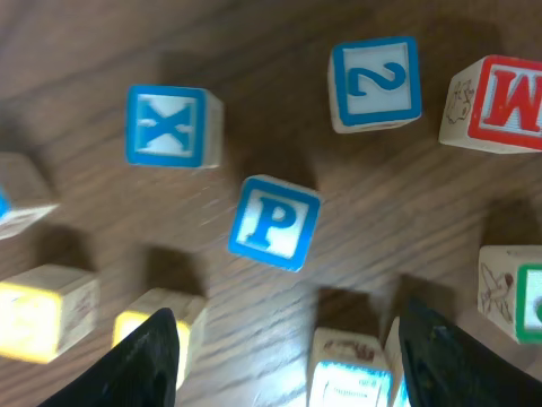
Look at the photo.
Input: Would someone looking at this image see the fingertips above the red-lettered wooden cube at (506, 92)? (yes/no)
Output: no
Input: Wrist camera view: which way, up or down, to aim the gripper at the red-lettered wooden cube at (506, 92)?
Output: up
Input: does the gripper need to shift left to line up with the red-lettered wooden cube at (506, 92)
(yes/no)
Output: no
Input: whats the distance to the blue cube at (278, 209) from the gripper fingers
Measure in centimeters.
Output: 5.4
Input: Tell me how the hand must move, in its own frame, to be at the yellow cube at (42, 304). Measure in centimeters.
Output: left by 9.8, down by 3.0 and forward by 4.7
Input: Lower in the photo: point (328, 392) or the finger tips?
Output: point (328, 392)
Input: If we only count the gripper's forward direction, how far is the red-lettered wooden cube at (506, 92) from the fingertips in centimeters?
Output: 6.2
